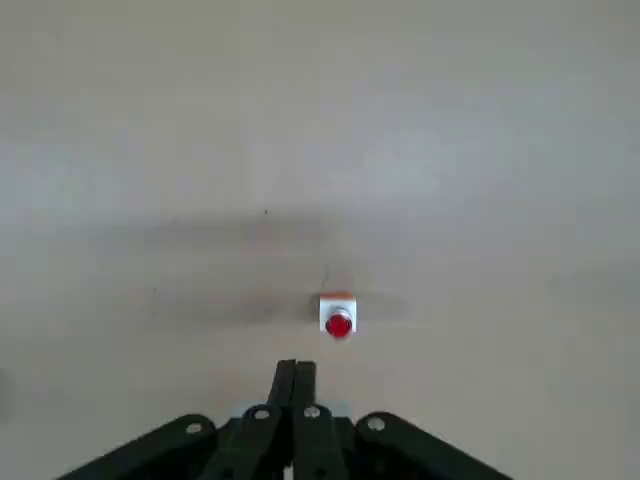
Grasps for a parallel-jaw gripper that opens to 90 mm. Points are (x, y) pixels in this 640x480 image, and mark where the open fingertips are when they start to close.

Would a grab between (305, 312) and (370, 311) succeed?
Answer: Yes

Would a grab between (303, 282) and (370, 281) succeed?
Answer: No

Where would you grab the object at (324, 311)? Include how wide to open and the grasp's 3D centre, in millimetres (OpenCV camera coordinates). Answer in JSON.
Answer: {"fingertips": [[305, 298], [369, 333]], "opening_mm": 73, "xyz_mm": [16, 75, 388]}

